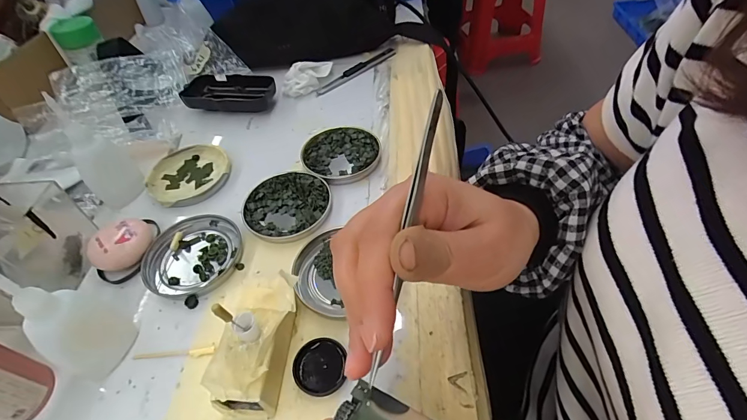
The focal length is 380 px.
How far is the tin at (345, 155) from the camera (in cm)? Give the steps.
Edges: (300, 156), (380, 156)
Physical size parallel to the image plane ≈ 8.1 cm
Size in pixels = 380 − 300 = 80 px
Depth = focal length × physical size ÷ size in pixels = 380 × 8.1 ÷ 80 = 38.5 cm
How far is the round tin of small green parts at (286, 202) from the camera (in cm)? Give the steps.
Edges: (242, 207), (331, 206)
Physical size parallel to the image plane ≈ 8.0 cm
Size in pixels = √((331 − 242)² + (207 − 206)²) = 89 px
Depth = focal length × physical size ÷ size in pixels = 380 × 8.0 ÷ 89 = 34.2 cm
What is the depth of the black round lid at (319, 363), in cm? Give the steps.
Edges: (319, 337), (319, 397)
Physical size parallel to the image plane ≈ 3.9 cm
Size in pixels = 397 − 337 = 60 px
Depth = focal length × physical size ÷ size in pixels = 380 × 3.9 ÷ 60 = 24.7 cm
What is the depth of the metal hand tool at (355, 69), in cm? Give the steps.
Edges: (316, 92), (394, 50)
Physical size parallel to the image plane ≈ 11.6 cm
Size in pixels = √((394 − 316)² + (92 − 50)²) = 89 px
Depth = focal length × physical size ÷ size in pixels = 380 × 11.6 ÷ 89 = 49.5 cm
